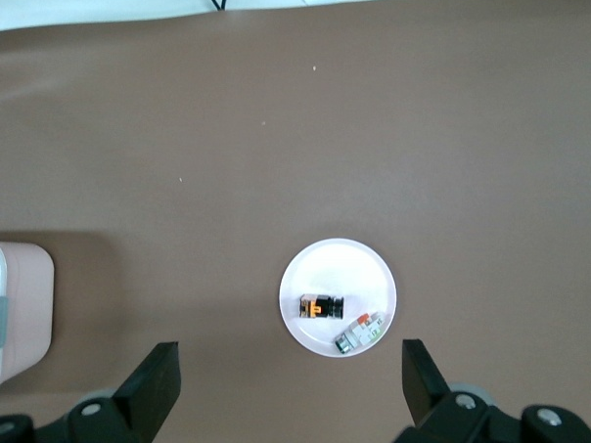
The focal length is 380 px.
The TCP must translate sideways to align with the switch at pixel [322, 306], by 2.5 centimeters right.
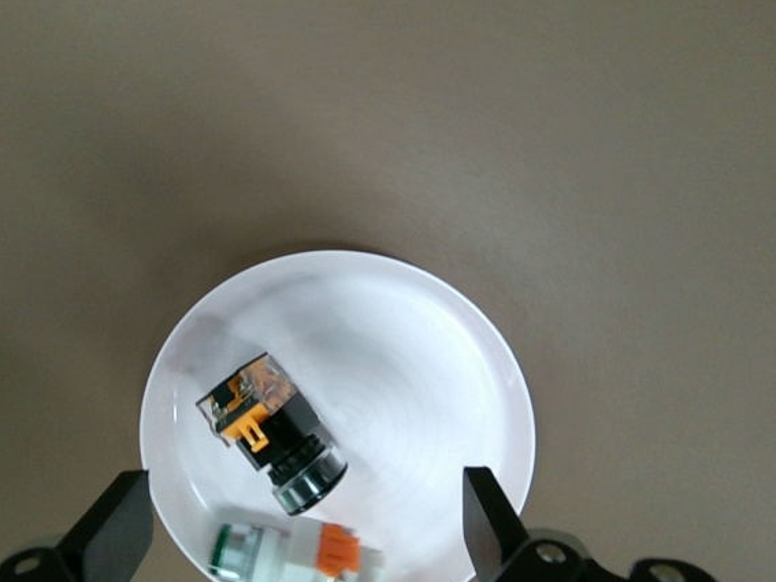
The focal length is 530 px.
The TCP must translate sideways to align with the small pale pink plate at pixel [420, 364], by 5.0 centimeters right.
